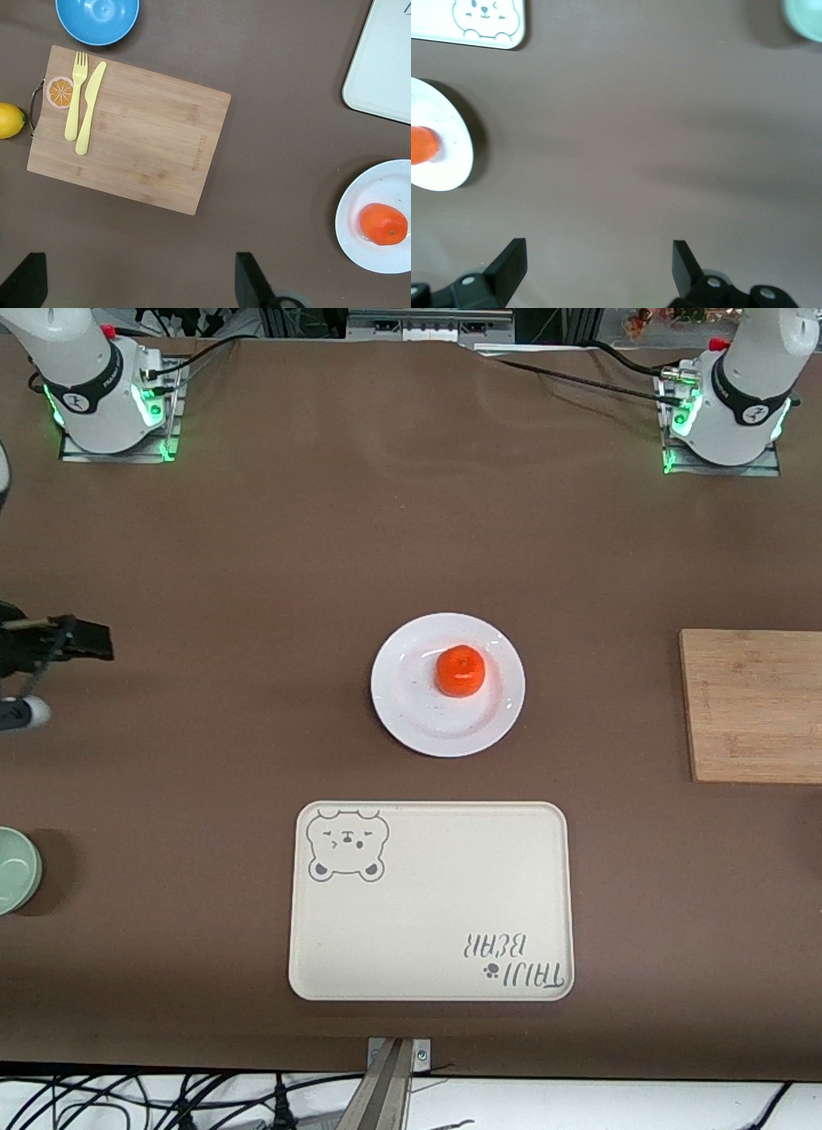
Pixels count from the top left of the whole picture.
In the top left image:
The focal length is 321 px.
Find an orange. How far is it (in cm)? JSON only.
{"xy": [384, 224], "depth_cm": 55.8}
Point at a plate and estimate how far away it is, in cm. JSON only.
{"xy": [381, 180], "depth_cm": 59.7}
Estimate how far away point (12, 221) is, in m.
0.629
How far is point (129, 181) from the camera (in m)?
0.599
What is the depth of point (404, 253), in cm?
61.7
